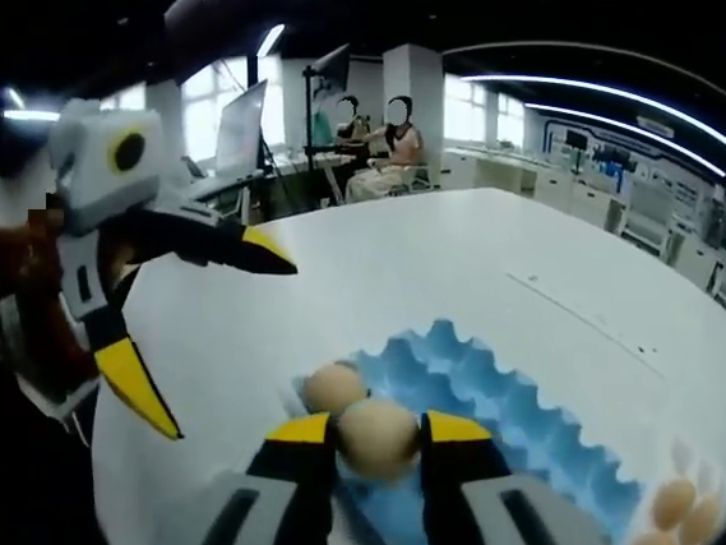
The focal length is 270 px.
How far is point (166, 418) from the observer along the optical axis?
0.074 metres

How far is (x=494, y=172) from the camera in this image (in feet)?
9.180

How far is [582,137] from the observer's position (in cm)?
331.9

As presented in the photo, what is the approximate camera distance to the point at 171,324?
0.279 metres

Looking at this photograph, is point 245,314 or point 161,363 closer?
point 161,363

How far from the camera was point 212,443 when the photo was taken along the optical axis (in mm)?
152

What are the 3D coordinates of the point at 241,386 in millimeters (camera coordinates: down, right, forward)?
(99, -110, 207)

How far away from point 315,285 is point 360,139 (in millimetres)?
2264

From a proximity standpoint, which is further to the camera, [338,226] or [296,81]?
[296,81]

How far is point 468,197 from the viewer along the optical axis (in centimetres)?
79.3

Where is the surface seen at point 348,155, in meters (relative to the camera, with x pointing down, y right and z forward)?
(-1.026, -0.131, 2.183)

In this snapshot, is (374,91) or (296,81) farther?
(374,91)

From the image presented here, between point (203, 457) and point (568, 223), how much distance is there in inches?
35.93

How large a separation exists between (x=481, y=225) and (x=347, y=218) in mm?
300

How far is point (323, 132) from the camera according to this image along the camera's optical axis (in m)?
1.613

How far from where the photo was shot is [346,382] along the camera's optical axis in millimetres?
158

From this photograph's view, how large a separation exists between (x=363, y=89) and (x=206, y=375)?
521.3 centimetres

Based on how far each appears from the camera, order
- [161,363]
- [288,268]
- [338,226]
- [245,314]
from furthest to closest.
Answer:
[338,226] > [245,314] > [161,363] > [288,268]

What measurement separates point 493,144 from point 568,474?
21.503 ft

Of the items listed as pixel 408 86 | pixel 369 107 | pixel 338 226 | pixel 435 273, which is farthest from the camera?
pixel 369 107

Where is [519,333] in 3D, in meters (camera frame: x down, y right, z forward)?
(0.064, 0.169, 0.249)

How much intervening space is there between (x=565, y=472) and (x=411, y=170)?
2.247 meters

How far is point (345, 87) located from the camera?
4.433ft
